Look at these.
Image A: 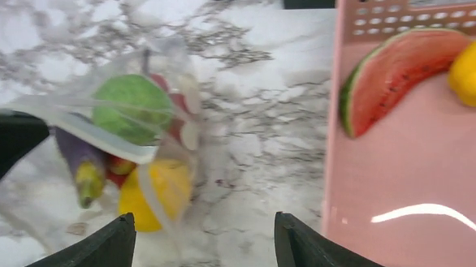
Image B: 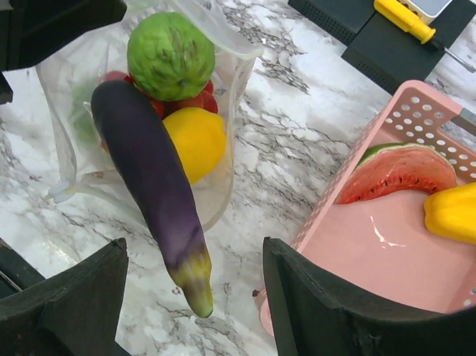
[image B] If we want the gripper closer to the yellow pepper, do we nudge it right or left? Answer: Right
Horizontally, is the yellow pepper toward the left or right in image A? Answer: Right
